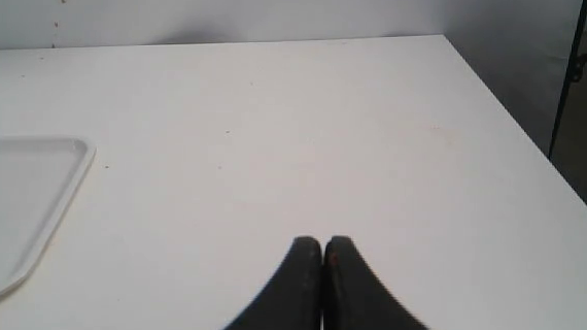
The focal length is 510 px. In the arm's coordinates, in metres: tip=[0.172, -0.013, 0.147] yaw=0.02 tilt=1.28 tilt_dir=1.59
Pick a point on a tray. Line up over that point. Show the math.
Tray: pixel (27, 203)
Spot straight below the gripper: below the image
Offset right in the image: about -0.229 m
Offset up in the image: about 0.233 m
Image right, in the arm's axes = (cos(yaw), sin(yaw)) = (cos(0.02), sin(0.02)) = (1.000, 0.020)
Image up, in the arm's axes = (-sin(yaw), cos(yaw)) = (-0.020, 1.000)
Move = offset right * image right + offset up * image up = -0.229 * (1.000, 0.020) + 0.233 * (-0.020, 1.000) = (-0.234, 0.228) m
Target = tip + move = (0.172, -0.013) + (-0.234, 0.228) = (-0.062, 0.215) m
Length of the move = sqrt((-0.234)^2 + 0.228^2) = 0.327 m
Already lined up (within 0.02 m)? 0.327 >= 0.02, so no
